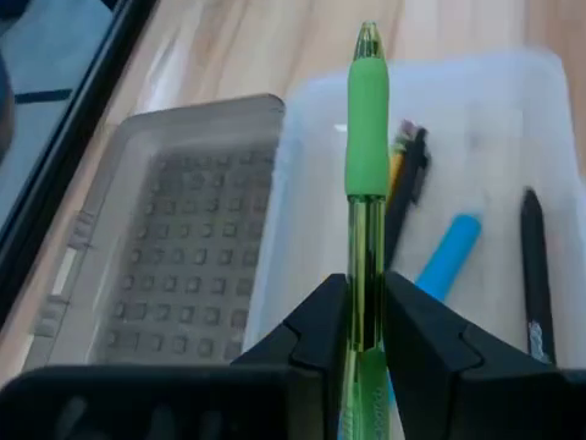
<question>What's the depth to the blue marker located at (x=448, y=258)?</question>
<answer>16.8 cm</answer>
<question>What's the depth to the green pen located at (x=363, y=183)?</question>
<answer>9.3 cm</answer>
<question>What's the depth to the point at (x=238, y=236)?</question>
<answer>23.5 cm</answer>
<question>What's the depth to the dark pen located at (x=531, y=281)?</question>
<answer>15.7 cm</answer>
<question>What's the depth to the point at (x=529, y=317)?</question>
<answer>15.3 cm</answer>
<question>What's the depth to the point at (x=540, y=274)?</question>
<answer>15.6 cm</answer>
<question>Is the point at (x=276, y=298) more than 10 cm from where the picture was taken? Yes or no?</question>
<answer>yes</answer>
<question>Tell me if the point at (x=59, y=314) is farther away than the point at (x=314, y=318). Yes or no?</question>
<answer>yes</answer>
